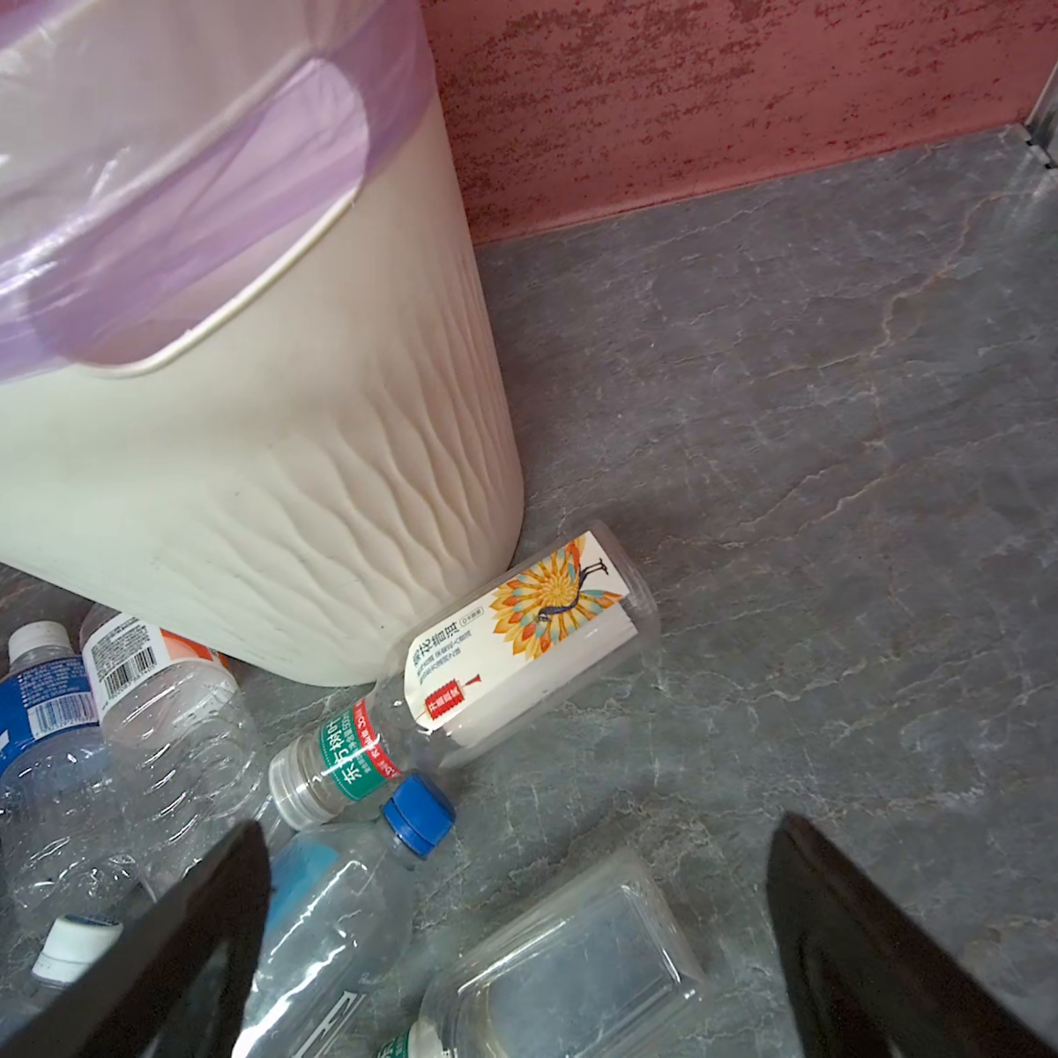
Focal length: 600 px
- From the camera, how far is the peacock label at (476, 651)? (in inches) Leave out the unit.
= 11
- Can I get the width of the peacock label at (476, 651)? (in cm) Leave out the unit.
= 4
